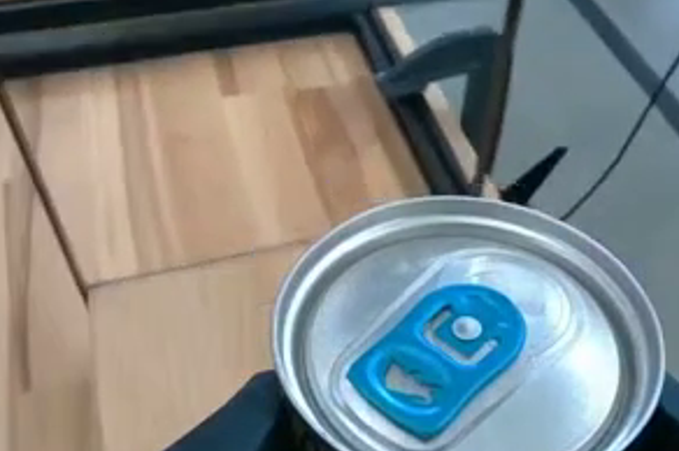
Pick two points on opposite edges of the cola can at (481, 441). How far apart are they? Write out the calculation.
Actual span ≈ 4.0 cm
Edge pixels: (298, 441), (633, 441)
Apparent span = 633 - 298 = 335 px
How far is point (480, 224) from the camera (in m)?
0.115
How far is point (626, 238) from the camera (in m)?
1.612
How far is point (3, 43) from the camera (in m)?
0.528
